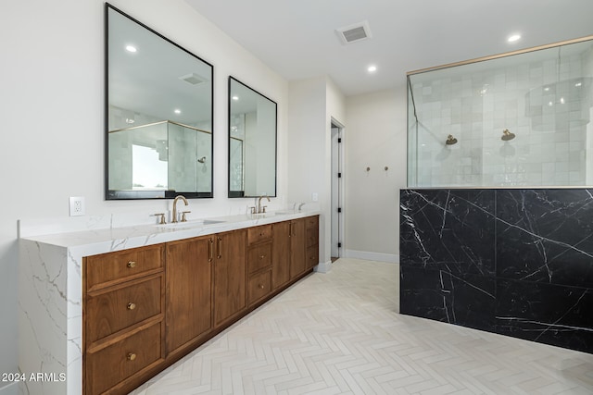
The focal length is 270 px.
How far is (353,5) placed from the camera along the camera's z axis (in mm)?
2609

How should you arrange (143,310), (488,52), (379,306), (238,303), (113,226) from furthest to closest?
(488,52) → (379,306) → (238,303) → (113,226) → (143,310)

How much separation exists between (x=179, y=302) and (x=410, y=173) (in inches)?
93.5

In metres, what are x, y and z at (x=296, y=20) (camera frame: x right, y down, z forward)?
(0.00, -1.85, 2.85)

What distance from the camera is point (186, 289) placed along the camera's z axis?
193 cm

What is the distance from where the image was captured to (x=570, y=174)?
2.16 m

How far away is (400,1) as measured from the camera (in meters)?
2.55

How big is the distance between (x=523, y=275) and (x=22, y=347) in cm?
348

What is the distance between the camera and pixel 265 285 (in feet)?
9.44

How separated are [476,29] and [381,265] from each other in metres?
3.41

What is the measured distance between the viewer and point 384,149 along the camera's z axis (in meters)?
4.79

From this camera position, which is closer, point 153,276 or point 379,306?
point 153,276

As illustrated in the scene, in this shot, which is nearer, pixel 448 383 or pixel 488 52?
pixel 448 383

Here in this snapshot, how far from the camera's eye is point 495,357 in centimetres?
200

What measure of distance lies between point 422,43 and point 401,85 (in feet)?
4.40

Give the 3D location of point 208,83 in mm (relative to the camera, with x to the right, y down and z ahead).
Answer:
(-906, -1166, 2783)

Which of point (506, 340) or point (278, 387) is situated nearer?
point (278, 387)

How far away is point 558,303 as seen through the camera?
2.13m

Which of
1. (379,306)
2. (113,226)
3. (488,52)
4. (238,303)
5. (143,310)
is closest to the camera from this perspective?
(143,310)

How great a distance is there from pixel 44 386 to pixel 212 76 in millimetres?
2702

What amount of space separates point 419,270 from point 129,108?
9.43 ft

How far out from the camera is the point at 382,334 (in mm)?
2318

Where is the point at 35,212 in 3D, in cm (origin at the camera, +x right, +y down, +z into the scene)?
(-153, 9, 159)
